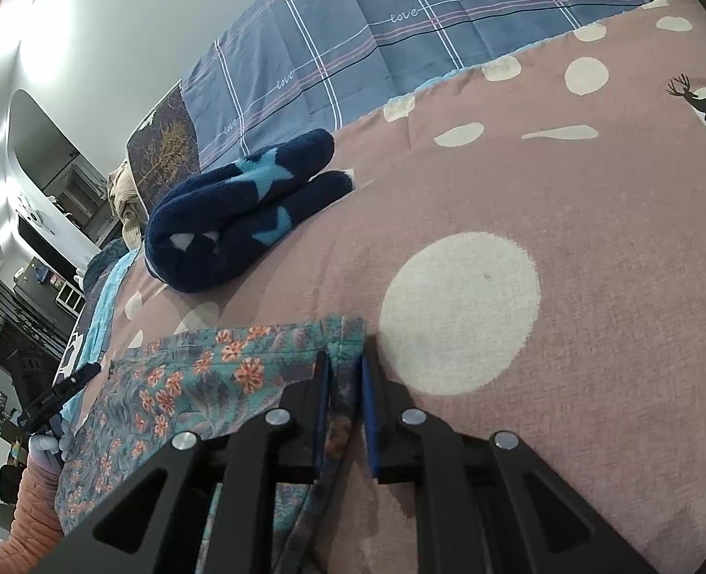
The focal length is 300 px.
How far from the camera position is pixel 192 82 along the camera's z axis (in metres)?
0.775

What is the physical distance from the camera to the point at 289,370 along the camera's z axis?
0.130 meters

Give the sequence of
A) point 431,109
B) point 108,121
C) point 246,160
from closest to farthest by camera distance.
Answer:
point 246,160 → point 431,109 → point 108,121

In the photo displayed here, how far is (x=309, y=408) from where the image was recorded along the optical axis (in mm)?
83

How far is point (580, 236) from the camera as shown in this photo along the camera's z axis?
0.287ft

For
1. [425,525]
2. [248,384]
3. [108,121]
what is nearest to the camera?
[425,525]

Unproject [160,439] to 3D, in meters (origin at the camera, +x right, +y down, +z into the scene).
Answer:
(-0.129, 0.104, 0.154)

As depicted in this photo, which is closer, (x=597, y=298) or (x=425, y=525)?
(x=425, y=525)

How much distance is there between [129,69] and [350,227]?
146.0 cm

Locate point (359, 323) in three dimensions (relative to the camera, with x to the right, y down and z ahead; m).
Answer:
(0.003, 0.015, 0.123)

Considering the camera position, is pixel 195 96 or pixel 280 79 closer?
pixel 280 79

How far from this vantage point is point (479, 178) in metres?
0.148

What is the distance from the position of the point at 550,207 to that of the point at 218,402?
189 mm

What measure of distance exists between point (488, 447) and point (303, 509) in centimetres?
6.4

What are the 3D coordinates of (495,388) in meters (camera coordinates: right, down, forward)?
(0.042, 0.030, 0.079)

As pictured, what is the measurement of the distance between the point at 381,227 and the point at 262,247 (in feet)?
0.377

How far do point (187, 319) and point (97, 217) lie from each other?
3.853 metres

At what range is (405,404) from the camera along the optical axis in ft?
0.274

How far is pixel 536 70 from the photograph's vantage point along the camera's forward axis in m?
0.292

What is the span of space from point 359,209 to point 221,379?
13.7cm

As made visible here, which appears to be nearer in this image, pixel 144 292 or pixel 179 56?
pixel 144 292

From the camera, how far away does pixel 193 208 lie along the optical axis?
201 mm

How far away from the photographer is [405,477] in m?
0.066
